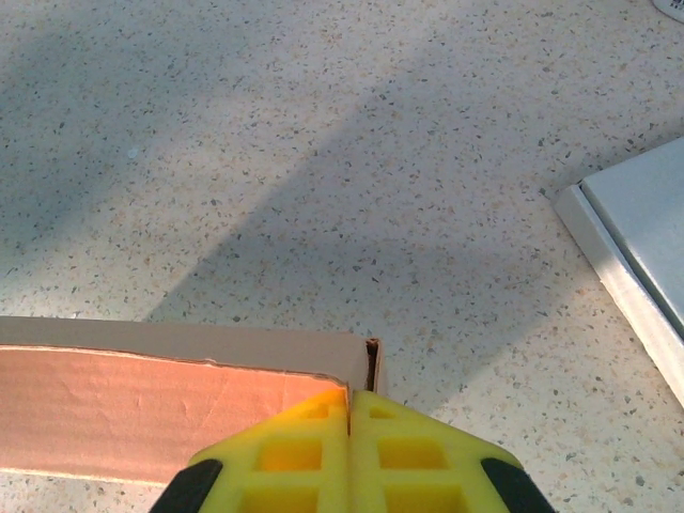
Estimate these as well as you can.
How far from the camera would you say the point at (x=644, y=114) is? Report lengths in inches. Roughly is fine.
Estimated at 9 in.

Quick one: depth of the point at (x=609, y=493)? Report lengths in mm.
About 181 mm from the camera.

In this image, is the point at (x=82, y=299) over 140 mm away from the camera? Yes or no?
yes

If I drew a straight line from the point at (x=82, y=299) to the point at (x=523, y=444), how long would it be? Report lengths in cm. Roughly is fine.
It's about 25 cm.

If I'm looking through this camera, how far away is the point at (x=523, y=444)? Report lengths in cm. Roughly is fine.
19 cm, roughly.

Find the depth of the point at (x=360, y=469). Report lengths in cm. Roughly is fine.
About 6 cm from the camera.

